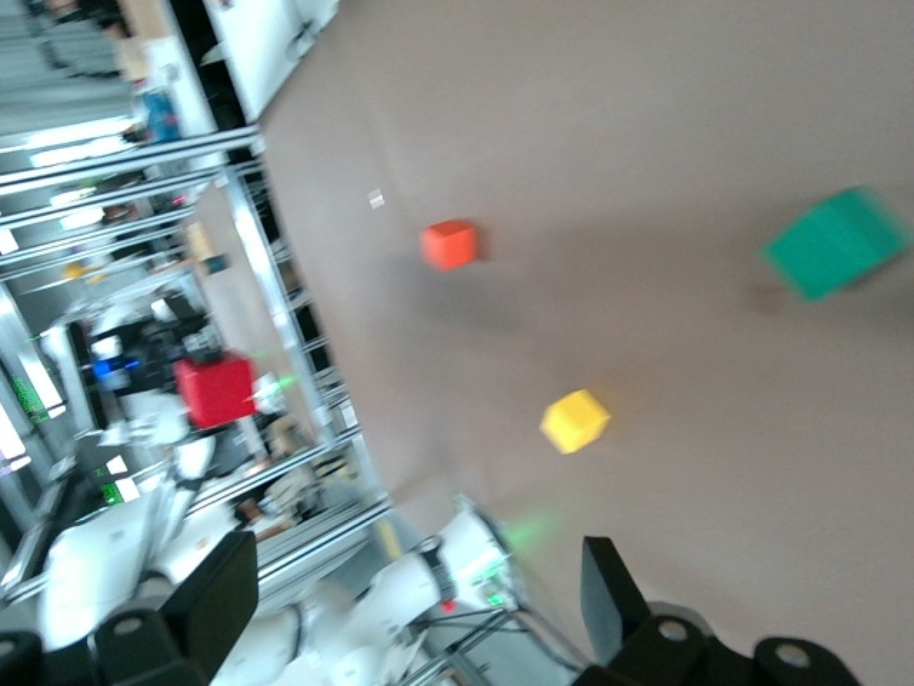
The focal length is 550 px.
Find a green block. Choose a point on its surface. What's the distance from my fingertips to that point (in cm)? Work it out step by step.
Where the fingertips would meet: pixel (424, 546), depth ≈ 16.4 cm
Green block: pixel (849, 235), depth ≈ 32.9 cm
Forward = object depth - fingertip depth = 32.9 - 16.4 = 16.5 cm
Right of the fingertips ≈ 24.4 cm
Down from the fingertips ≈ -12.6 cm
Total distance = sqrt(forward^2 + right^2 + down^2) = sqrt(16.5^2 + 24.4^2 + (-12.6)^2) = 32.0 cm
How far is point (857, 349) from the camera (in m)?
0.396
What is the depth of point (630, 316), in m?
0.576
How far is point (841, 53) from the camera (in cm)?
33.9
